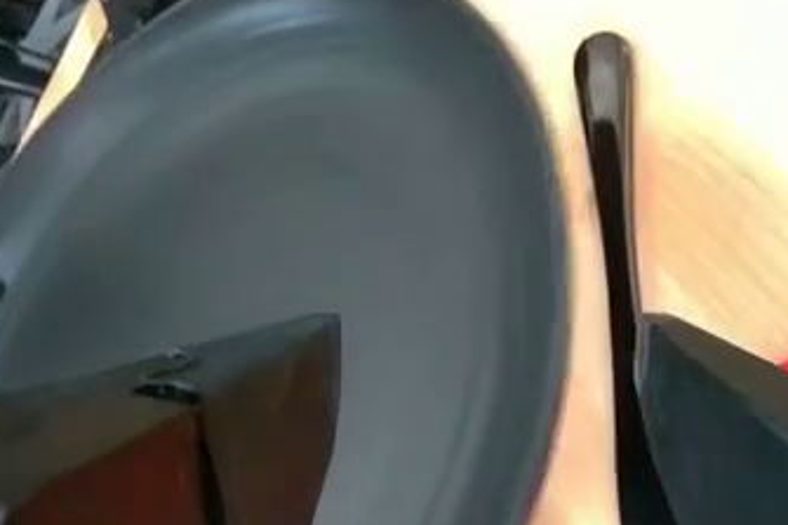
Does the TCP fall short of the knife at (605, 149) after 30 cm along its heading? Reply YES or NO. NO
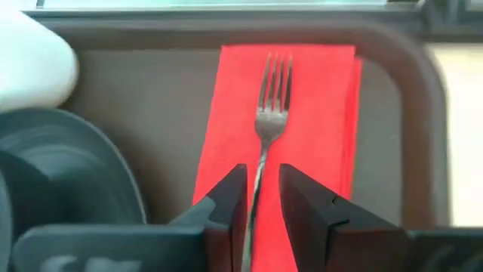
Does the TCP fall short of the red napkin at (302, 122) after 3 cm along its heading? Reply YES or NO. YES
